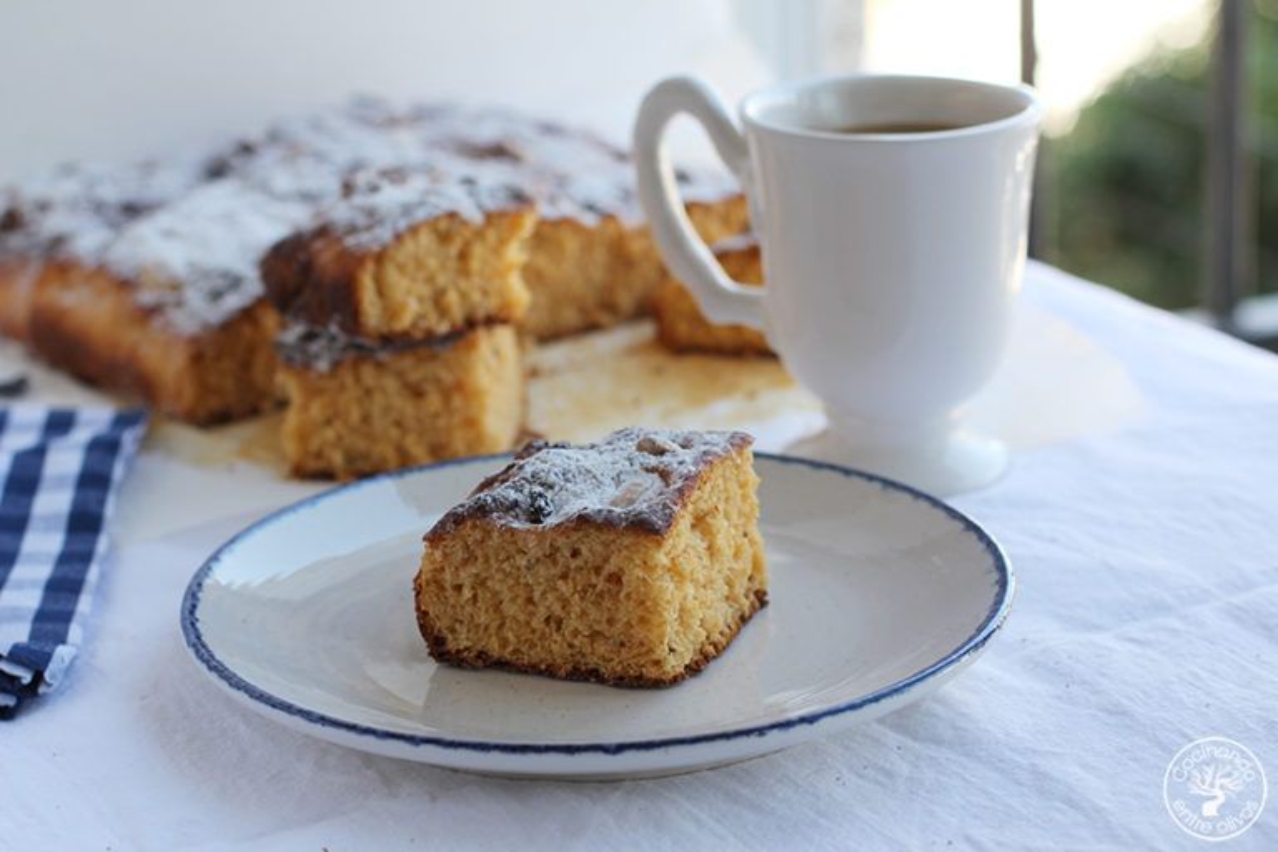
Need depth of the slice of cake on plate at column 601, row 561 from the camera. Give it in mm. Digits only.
565
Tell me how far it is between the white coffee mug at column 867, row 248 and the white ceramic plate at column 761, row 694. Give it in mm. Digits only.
163
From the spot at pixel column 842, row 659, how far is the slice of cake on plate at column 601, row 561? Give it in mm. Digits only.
62
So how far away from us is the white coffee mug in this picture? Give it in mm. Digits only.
683
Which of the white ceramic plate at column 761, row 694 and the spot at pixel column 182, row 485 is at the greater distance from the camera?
spot at pixel column 182, row 485
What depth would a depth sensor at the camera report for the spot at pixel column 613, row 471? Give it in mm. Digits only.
585
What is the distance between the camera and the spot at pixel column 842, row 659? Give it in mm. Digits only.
579
